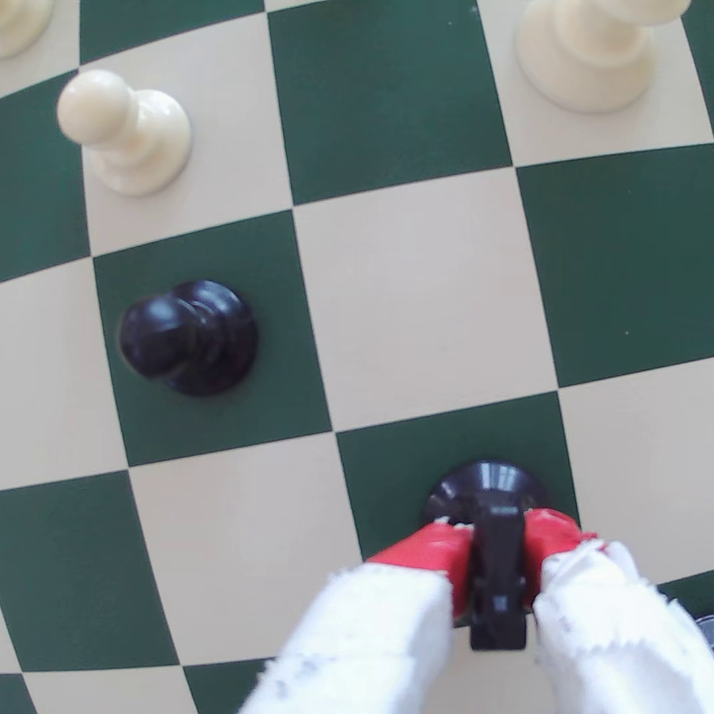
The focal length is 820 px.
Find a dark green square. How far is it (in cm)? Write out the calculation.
Pixel: (633, 238)
Edges: (616, 155), (658, 366)
Span in the image = sqrt((658 - 616)**2 + (366 - 155)**2) = 215 px
True span ~ 3.7 cm
Distance = focal length * true span / span in the image = 820 * 3.7 / 215 = 14.1 cm
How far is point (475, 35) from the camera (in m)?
0.130
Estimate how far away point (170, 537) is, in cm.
13.0
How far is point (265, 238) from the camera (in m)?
0.130
